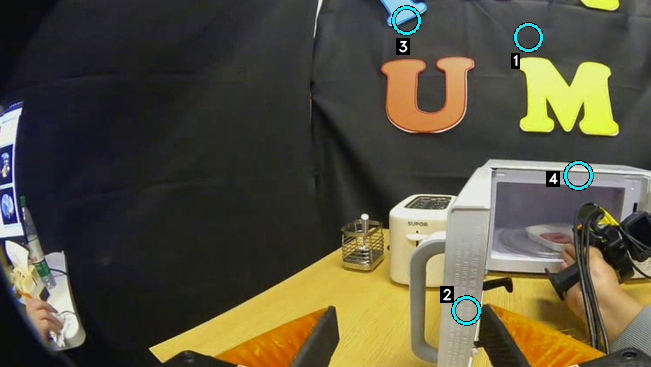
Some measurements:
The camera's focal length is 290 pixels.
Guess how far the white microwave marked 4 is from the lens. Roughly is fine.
Approximately 13 in
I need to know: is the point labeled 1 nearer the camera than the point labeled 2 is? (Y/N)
N
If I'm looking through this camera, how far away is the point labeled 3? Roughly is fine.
Approximately 32 in
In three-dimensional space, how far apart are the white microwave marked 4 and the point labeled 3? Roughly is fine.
Approximately 33 in
